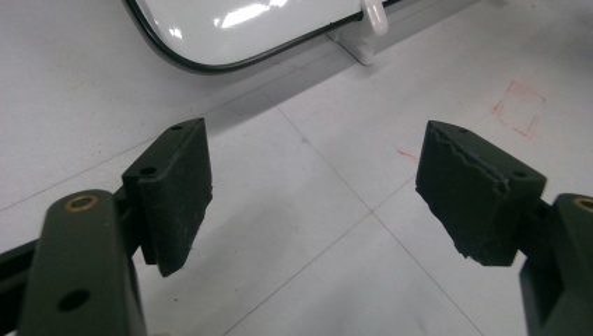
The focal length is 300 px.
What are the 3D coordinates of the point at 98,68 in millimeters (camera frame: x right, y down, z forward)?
(-109, -54, 165)

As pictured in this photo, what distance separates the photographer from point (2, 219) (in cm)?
12.1

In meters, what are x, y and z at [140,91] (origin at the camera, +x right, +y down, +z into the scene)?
(-0.084, -0.041, 0.162)

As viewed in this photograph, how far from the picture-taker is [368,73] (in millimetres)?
192

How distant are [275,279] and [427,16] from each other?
0.22 m

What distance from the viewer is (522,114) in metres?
0.19

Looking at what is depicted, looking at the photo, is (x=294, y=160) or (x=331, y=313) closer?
(x=331, y=313)

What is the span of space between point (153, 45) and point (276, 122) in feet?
0.22

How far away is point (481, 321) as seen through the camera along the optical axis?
127 mm

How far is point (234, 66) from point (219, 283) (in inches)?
3.69

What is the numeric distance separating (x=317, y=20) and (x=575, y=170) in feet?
0.57

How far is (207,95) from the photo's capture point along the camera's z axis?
166mm

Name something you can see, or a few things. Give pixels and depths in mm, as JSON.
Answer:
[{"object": "whiteboard", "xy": [259, 27], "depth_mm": 141}]

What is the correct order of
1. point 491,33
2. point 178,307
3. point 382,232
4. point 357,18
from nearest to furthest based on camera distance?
point 178,307, point 382,232, point 357,18, point 491,33

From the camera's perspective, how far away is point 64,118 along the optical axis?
148 millimetres

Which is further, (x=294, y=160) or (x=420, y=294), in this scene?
(x=294, y=160)

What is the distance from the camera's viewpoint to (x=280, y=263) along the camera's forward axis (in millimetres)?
128

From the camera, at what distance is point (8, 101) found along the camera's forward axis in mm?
148
